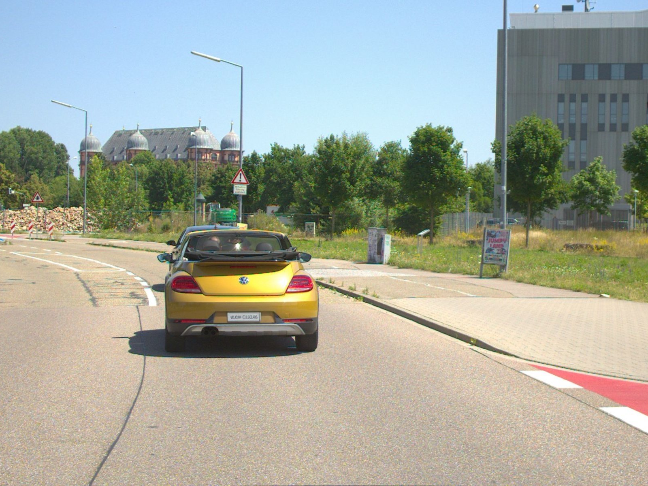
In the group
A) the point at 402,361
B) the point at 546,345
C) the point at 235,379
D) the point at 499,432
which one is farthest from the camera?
the point at 546,345

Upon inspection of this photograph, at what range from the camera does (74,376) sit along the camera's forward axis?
13.9m

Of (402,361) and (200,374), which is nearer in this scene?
(200,374)

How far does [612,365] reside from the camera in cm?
1491

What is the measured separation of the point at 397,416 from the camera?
36.8 feet

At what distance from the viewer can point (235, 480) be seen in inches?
332

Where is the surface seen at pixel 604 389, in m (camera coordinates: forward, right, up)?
(13.09, 2.65, -1.37)

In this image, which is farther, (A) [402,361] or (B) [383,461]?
(A) [402,361]

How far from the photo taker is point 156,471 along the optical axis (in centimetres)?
870

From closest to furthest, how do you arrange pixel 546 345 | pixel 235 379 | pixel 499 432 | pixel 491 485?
pixel 491 485
pixel 499 432
pixel 235 379
pixel 546 345

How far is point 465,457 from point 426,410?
7.46 ft

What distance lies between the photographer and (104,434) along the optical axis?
10306mm

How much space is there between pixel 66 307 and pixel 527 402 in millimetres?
14597

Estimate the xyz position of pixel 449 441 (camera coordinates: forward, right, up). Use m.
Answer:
(9.93, 0.90, -1.41)

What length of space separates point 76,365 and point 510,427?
600 centimetres

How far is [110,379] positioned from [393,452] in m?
4.96

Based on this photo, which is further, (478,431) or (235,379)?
(235,379)

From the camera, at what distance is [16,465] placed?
347 inches

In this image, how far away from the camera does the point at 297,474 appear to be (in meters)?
8.58

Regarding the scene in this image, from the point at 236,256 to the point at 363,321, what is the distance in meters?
5.15

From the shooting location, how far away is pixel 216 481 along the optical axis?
27.7 ft

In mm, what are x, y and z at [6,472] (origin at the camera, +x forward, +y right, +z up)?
(8685, -1983, -1423)

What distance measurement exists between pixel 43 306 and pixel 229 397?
45.7 ft
